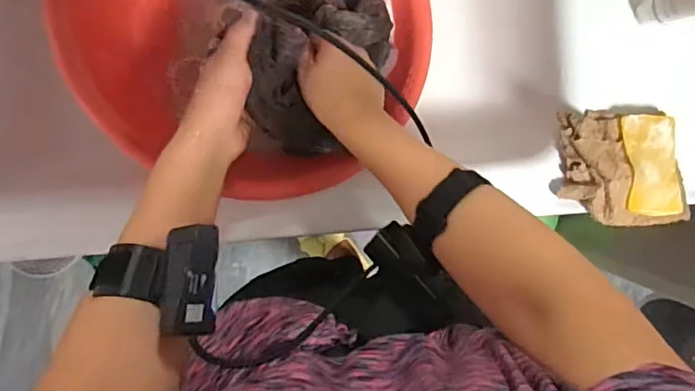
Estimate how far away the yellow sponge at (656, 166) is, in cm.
56.2
